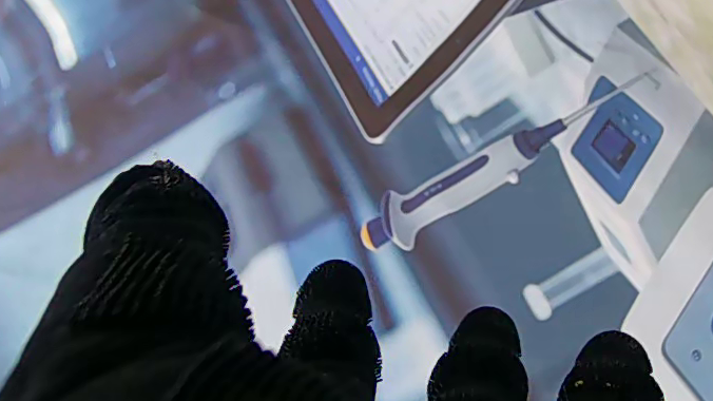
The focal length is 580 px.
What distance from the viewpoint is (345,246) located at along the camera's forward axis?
2.478 ft

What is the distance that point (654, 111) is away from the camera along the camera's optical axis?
0.623 metres

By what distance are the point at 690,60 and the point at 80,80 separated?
947 millimetres

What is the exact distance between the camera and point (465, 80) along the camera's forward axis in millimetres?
741

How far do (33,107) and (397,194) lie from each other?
69.6cm

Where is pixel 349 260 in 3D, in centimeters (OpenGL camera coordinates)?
(-0.5, -7.4, -74.9)

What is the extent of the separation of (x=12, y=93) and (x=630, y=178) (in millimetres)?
1035

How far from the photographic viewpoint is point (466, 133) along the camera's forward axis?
721 mm

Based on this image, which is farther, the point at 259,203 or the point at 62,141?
the point at 62,141

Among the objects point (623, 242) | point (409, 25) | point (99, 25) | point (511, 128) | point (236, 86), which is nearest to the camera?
point (623, 242)

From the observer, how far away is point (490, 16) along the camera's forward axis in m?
0.750

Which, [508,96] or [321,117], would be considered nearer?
[508,96]

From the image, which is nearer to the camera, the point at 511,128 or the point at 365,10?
the point at 511,128

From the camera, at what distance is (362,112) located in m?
0.798

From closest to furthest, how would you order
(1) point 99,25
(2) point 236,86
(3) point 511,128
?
(3) point 511,128
(2) point 236,86
(1) point 99,25

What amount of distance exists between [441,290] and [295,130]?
12.47 inches

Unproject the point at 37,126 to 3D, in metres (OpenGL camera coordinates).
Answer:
(-0.522, 0.127, -1.053)

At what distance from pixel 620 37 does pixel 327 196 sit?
0.429m

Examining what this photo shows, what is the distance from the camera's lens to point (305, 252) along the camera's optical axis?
0.779 metres

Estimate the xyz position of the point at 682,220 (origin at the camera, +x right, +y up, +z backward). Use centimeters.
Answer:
(35.1, -2.2, -57.7)

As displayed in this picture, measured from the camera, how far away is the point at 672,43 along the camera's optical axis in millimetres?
532

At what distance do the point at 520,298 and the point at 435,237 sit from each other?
0.128m

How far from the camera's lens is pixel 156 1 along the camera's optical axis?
3.378 feet
